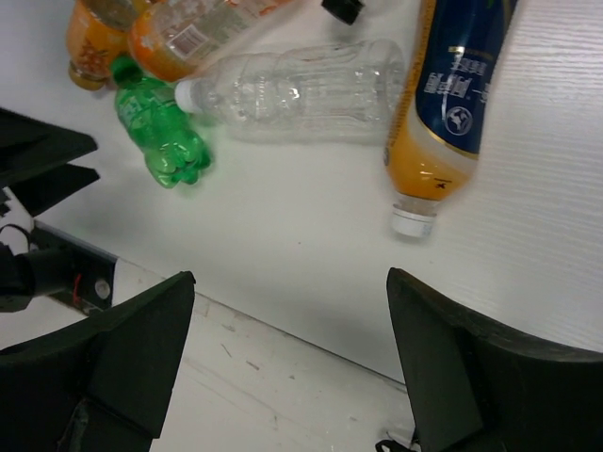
**Trimming the image upward from its lower edge, which of the orange bottle at (179,37) or the green bottle at (176,154) is the first to be trimmed off?**
The green bottle.

**Scanning this photo from top to bottom, which do you reach first, the green bottle at (176,154) or the orange bottle at (179,37)?**
The orange bottle.

